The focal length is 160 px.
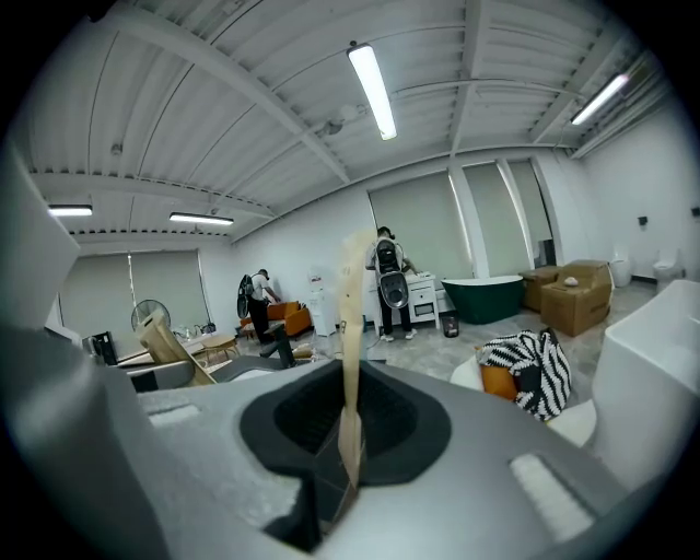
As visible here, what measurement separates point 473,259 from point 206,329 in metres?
6.007

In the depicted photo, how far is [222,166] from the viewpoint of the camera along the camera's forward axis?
67.13 inches

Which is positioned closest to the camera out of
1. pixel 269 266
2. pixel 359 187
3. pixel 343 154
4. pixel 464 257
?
pixel 343 154

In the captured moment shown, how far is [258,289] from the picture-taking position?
10.015 feet

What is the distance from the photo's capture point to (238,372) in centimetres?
61.6

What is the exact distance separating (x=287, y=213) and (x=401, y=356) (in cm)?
371.7

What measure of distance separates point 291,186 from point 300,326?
2.804 m

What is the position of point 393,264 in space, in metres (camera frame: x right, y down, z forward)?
(0.563, -0.200, 2.135)

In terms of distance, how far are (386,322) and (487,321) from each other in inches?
58.58

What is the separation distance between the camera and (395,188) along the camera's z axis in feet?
9.469

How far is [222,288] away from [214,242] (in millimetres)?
1325

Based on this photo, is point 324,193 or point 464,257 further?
point 324,193

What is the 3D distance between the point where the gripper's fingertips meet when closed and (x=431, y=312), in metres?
2.572

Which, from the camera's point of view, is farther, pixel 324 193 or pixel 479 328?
pixel 324 193

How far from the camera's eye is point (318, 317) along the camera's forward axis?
3109 millimetres

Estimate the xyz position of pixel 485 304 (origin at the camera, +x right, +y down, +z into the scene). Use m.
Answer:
(1.863, 0.351, 1.910)

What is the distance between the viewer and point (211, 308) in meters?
3.541

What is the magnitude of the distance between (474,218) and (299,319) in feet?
12.555

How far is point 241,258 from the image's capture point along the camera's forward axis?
14.145 feet

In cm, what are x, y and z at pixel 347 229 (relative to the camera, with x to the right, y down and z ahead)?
(-6.4, -99.1, 318.2)

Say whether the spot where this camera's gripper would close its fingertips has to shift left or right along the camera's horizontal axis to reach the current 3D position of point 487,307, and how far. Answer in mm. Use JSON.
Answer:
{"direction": "right", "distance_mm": 1917}

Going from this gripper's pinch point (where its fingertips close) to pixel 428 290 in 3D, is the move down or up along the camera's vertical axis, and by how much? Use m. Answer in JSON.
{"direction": "down", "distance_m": 0.109}

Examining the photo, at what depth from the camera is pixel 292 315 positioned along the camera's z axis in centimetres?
316.4

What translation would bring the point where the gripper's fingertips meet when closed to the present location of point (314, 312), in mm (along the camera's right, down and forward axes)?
(-696, 591, 3042)

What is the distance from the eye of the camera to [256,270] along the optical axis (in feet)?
13.467

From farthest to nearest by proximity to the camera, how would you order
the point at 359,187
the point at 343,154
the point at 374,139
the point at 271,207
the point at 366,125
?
1. the point at 271,207
2. the point at 359,187
3. the point at 343,154
4. the point at 374,139
5. the point at 366,125

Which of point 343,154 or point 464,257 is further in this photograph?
point 464,257
